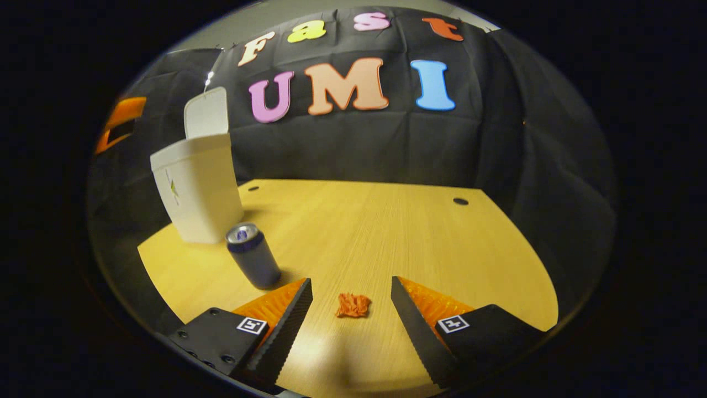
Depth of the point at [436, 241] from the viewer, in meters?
0.369

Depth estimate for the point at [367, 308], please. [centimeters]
22.4

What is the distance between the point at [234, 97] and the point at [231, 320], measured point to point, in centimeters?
111.6

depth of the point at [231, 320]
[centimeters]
6.7

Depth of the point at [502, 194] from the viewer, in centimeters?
67.8

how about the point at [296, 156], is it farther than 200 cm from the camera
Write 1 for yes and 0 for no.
0

